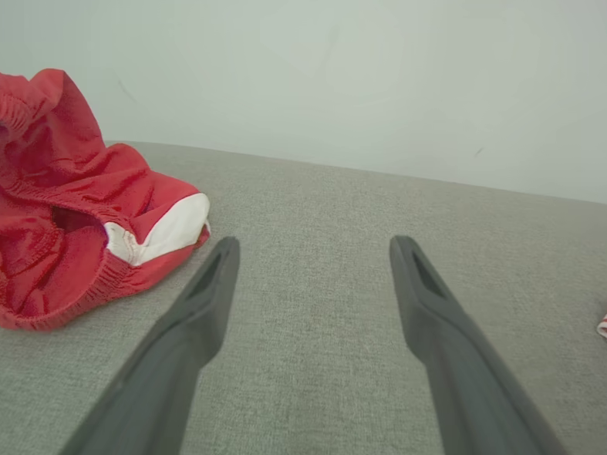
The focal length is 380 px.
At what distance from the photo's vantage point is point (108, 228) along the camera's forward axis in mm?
230

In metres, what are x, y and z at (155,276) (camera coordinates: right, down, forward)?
(-0.096, 0.032, 0.242)

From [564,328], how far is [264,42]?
52.1 cm

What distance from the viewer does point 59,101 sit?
0.891 ft

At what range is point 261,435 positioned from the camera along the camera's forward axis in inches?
7.16

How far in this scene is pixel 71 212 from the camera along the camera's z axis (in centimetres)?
26.0

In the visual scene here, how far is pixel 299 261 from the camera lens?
28.3 cm

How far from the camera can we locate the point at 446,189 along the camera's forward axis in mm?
440

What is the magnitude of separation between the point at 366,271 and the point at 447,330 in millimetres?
204

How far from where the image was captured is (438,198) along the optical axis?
0.413 m

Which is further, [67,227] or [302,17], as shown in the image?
[302,17]

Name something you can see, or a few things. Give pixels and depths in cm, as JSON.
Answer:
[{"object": "gathered elastic waistband", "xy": [71, 305], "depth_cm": 20.4}]

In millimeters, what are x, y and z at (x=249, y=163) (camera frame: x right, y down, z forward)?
(-64, -76, 449)

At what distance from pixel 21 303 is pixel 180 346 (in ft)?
0.679

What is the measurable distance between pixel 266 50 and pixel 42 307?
0.476 meters

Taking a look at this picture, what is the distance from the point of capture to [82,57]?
1.921 feet

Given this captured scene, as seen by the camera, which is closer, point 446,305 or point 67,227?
point 446,305

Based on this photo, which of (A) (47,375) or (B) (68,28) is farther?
(B) (68,28)
